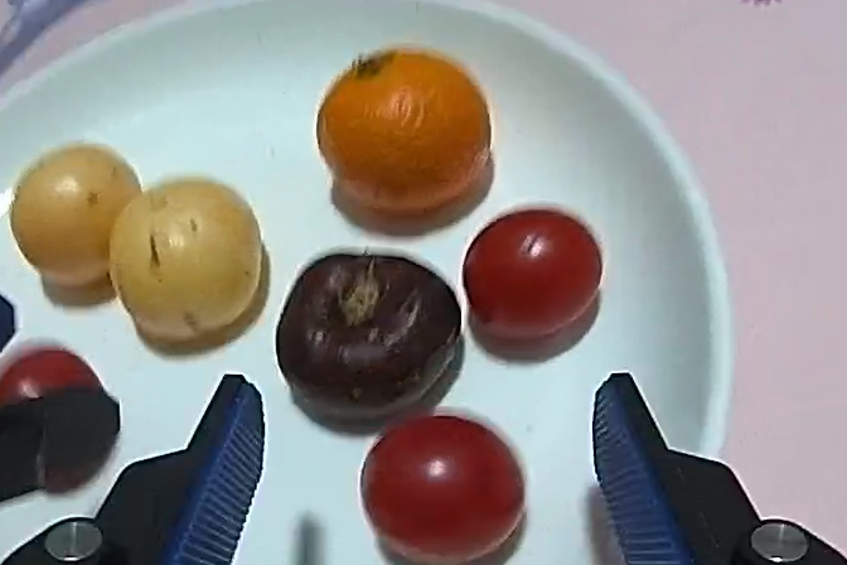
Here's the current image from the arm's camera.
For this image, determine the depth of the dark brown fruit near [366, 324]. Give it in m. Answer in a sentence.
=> The depth of the dark brown fruit near [366, 324] is 0.167 m.
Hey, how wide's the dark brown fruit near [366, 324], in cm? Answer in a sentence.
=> The span of the dark brown fruit near [366, 324] from edge to edge is 4.2 cm.
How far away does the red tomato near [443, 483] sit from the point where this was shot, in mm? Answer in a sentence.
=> The red tomato near [443, 483] is at a depth of 132 mm.
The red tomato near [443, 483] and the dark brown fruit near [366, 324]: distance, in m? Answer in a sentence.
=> distance from the red tomato near [443, 483] to the dark brown fruit near [366, 324] is roughly 0.045 m
